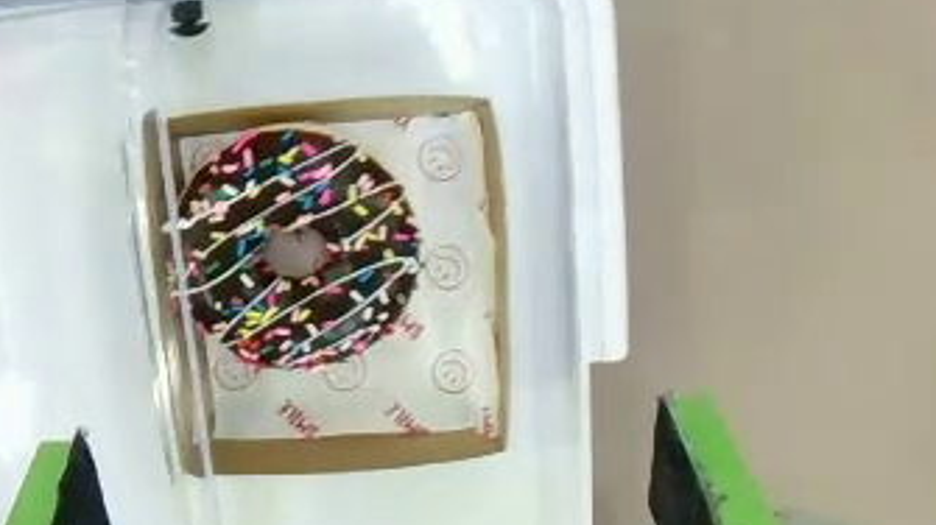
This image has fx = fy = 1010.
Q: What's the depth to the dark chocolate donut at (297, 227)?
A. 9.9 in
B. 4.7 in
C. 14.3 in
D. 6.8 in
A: C
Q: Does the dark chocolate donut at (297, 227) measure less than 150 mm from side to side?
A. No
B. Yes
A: B
